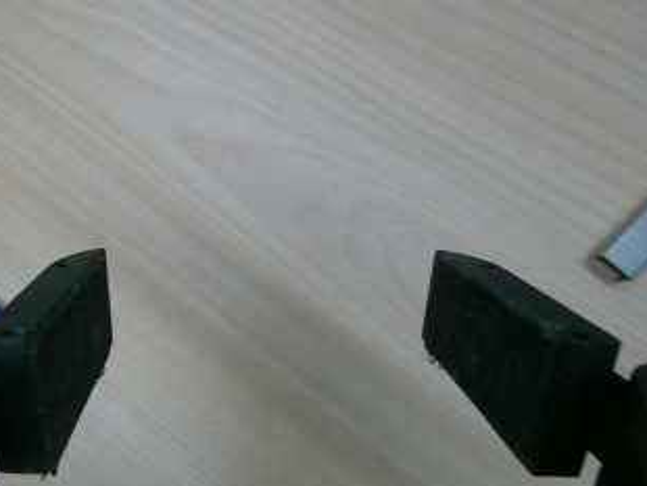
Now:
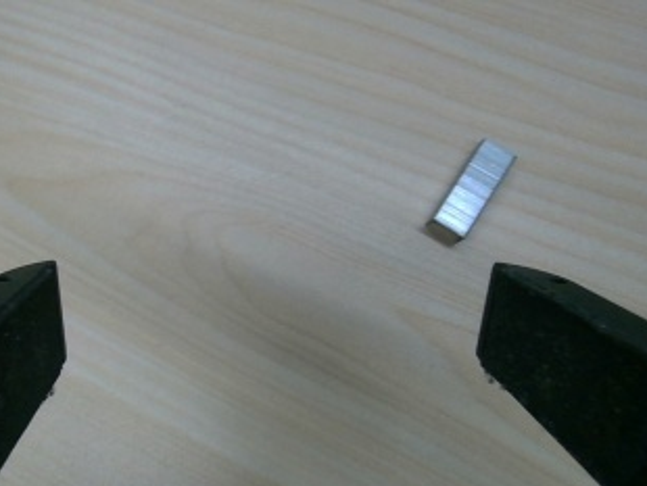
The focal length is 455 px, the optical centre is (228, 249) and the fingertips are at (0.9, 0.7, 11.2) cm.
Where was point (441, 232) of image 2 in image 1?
[603, 269]
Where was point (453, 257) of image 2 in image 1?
[610, 295]
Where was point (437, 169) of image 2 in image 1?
[607, 209]
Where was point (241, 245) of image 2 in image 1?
[404, 242]
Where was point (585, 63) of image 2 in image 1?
out of view
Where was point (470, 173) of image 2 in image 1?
out of view
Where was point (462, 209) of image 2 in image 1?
[634, 251]
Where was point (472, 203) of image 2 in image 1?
[646, 247]
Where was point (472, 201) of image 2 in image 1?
[646, 245]
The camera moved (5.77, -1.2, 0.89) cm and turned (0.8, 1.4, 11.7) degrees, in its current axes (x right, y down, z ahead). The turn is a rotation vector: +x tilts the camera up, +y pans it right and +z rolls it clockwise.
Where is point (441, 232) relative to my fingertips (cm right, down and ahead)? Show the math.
Match in image 1: (603, 269)
Lens distortion: small
Corrected for the turn = (603, 269) rotated by (-0.8, -1.4, -11.7) degrees = (582, 201)
Shift in x = 582 − 441 = 141 px
Pixels from centre = 582 − 228 = 354 px
Depth = (focal length × move right − pixels from centre × move ahead) / shift = (455 × 5.77 − 354 × 0.89) / 141 = (2625.35 − 315.06) / 141 = 2310.29 / 141 = 16.4 cm
Right of the camera = (x − centre x) × depth / focal length = (441 − 228) × 16.4 / 455 = 7.7 cm
Down from the camera = (y − centre y) × depth / focal length = (232 − 249) × 16.4 / 455 = -0.6 cm
From the fingertips = (right, down, depth) − fingertips = (7.7, -0.6, 16.4) − (0.9, 0.7, 11.2) = (6.8, -1.3, 5.2) cm
Would closing now pinch that exact spot? no
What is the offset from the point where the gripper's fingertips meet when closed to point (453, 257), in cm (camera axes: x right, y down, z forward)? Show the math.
Match in image 1: (610, 295)
Lens distortion: small
Corrected for the turn = (610, 295) rotated by (-0.8, -1.4, -11.7) degrees = (594, 225)
Shift in x = 594 − 453 = 141 px
Pixels from centre = 594 − 228 = 366 px
Depth = (focal length × move right − pixels from centre × move ahead) / shift = (455 × 5.77 − 366 × 0.89) / 141 = (2625.35 − 325.74) / 141 = 2299.61 / 141 = 16.3 cm
Right of the camera = (x − centre x) × depth / focal length = (453 − 228) × 16.3 / 455 = 8.1 cm
Down from the camera = (y − centre y) × depth / focal length = (257 − 249) × 16.3 / 455 = 0.3 cm
From the fingertips = (right, down, depth) − fingertips = (8.1, 0.3, 16.3) − (0.9, 0.7, 11.2) = (7.2, -0.4, 5.1) cm
Would closing now pinch that exact spot? no
